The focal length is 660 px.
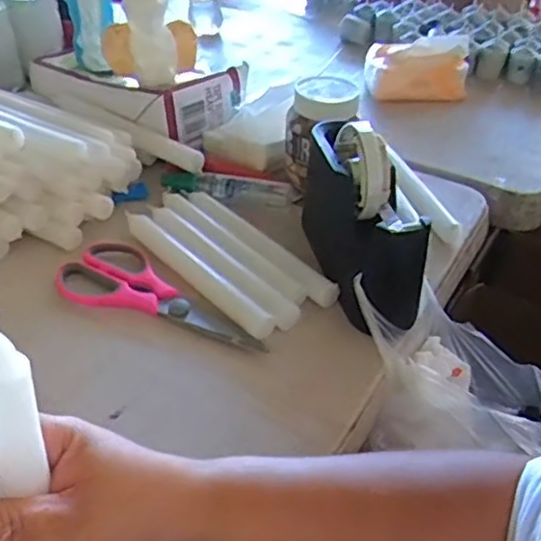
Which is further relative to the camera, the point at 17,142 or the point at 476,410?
the point at 17,142

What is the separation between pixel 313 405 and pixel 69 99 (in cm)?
53.5

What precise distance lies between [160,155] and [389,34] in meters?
0.511

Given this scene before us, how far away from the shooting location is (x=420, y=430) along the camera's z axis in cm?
52.8

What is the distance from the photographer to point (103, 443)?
1.040 feet

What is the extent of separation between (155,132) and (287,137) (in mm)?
148

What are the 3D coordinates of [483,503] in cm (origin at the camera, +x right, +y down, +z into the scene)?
(11.5, 12.7, 35.0)

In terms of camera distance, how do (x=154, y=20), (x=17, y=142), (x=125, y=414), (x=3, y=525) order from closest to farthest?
(x=3, y=525) → (x=125, y=414) → (x=17, y=142) → (x=154, y=20)

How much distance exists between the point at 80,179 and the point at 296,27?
703 mm

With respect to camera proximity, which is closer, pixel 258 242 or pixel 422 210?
pixel 258 242

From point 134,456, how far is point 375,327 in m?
0.262

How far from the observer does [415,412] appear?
529 millimetres

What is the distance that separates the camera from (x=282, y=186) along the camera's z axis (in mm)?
697

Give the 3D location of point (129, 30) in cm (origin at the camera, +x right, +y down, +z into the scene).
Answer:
(-15.6, -26.7, 76.0)

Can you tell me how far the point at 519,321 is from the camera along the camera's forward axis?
1258 mm

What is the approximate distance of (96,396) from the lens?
0.506 m

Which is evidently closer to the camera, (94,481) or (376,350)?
(94,481)

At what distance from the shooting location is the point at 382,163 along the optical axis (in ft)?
1.751

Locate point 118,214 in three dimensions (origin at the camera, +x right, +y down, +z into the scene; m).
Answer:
(-0.147, -0.054, 0.660)

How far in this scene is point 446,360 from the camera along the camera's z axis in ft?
1.900

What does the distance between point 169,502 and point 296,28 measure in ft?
3.383

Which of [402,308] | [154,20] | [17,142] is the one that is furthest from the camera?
[154,20]

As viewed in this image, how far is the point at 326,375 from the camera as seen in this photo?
51.3cm
